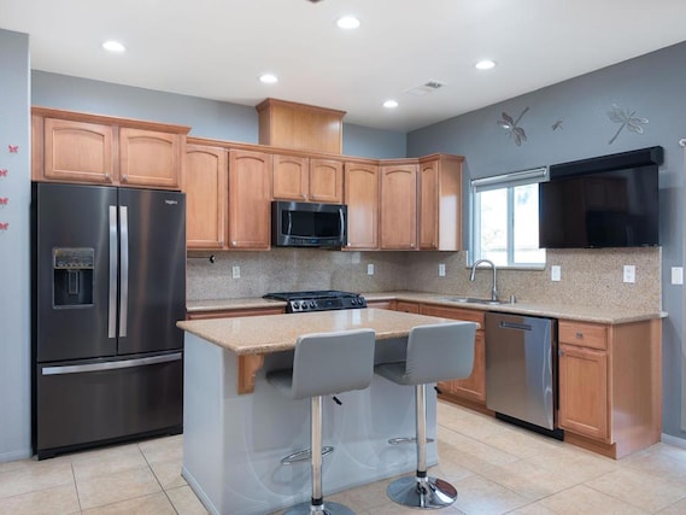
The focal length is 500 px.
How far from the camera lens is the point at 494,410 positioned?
3.86m

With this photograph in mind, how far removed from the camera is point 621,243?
3.43 meters

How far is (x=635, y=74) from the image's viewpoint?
3.49m

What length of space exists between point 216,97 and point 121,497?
321cm

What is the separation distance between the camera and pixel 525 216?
14.5 ft

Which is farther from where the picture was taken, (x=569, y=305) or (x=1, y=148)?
(x=569, y=305)

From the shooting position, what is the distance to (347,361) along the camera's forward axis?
7.17ft

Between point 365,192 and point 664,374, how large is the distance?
297cm

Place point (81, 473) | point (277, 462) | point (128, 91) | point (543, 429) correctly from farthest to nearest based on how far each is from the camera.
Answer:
point (128, 91) > point (543, 429) > point (81, 473) > point (277, 462)

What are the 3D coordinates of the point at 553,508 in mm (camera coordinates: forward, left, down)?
(2497, -1068, 1268)

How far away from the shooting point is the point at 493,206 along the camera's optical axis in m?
4.74

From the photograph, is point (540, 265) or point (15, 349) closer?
point (15, 349)

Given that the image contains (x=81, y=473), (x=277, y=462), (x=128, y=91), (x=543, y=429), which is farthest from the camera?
(x=128, y=91)

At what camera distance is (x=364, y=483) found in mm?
2785

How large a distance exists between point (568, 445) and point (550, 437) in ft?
0.50

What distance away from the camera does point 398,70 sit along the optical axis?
3812mm

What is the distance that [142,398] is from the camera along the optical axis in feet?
11.5

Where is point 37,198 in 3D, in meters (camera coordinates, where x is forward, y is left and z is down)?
(3.20, 1.90, -0.37)

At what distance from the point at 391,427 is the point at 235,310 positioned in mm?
1707

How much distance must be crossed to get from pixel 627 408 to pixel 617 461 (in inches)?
13.2

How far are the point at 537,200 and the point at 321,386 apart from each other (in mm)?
2977

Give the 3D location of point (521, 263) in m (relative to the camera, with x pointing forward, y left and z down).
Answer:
(4.43, -1.60, 0.05)

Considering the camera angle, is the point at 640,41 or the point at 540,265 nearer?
the point at 640,41
